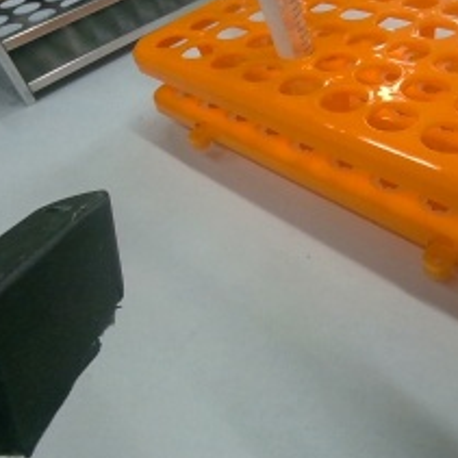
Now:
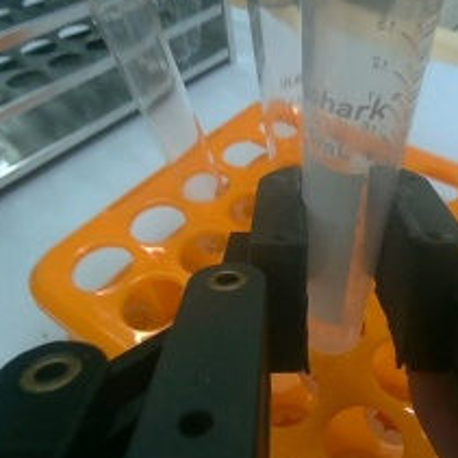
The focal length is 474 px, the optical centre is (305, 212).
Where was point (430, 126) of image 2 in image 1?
hidden
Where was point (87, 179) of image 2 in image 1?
hidden
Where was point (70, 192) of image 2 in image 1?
hidden
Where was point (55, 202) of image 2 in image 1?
hidden
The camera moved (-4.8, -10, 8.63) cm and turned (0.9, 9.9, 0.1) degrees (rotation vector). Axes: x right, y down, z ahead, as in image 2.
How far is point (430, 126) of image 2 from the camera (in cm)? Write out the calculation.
Same point in image 1: hidden, so can't triangulate
Depth by eye: about 27.5 cm
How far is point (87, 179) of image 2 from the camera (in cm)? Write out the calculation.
Same point in image 1: hidden, so can't triangulate
Depth by eye: about 24.5 cm
